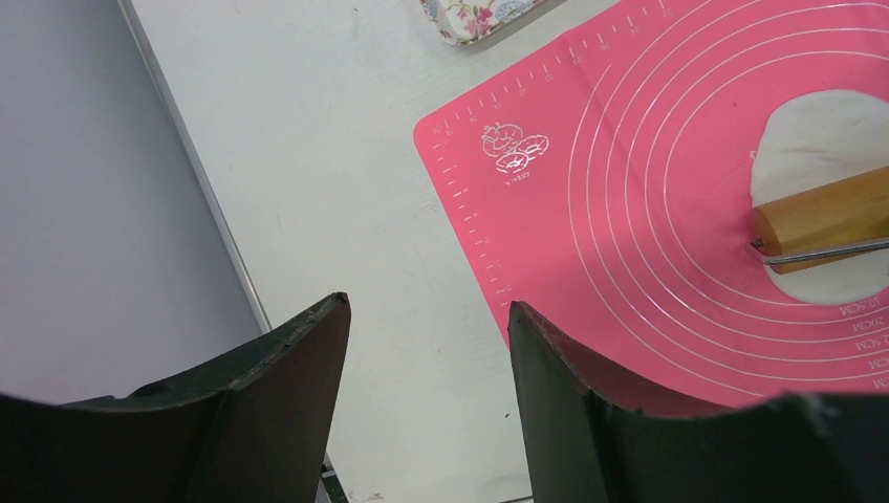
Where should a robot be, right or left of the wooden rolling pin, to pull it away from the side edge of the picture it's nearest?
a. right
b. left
b. left
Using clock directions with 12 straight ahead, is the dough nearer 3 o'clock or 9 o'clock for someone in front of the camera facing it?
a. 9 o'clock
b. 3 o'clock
a. 9 o'clock
